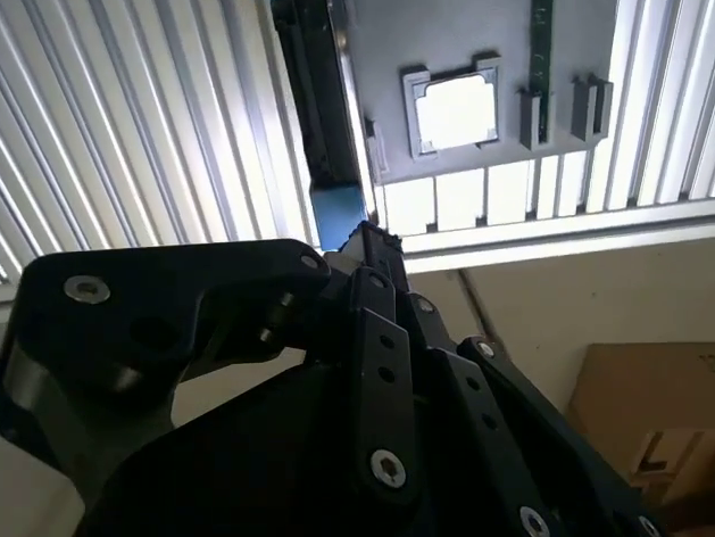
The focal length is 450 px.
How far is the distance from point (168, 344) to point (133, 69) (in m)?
0.283

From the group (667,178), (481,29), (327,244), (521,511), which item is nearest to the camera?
(521,511)

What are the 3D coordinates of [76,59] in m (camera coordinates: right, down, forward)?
(-0.182, -0.135, 0.287)

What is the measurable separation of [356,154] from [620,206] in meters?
0.271

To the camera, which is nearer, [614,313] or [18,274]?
[18,274]

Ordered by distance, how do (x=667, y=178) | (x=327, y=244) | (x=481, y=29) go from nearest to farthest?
(x=327, y=244) → (x=481, y=29) → (x=667, y=178)

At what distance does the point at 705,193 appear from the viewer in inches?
13.57

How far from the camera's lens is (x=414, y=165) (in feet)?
1.056

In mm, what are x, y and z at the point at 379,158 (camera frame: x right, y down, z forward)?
(15, -77, 317)

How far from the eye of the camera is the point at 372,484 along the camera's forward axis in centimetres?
6.2

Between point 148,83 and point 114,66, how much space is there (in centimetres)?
2.3

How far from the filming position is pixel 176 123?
311mm

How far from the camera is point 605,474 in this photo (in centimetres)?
8.7

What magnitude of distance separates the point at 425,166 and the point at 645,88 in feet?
0.513

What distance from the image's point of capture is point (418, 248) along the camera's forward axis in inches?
14.50

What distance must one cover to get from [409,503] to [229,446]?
0.089ft

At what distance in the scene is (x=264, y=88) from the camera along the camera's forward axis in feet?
0.982

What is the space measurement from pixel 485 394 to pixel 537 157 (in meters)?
0.270

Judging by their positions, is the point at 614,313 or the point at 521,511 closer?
the point at 521,511

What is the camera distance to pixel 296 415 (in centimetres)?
7.7

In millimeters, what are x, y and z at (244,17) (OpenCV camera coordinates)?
(-70, -156, 277)

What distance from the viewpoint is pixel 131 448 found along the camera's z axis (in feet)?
0.211

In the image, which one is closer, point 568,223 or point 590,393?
point 568,223
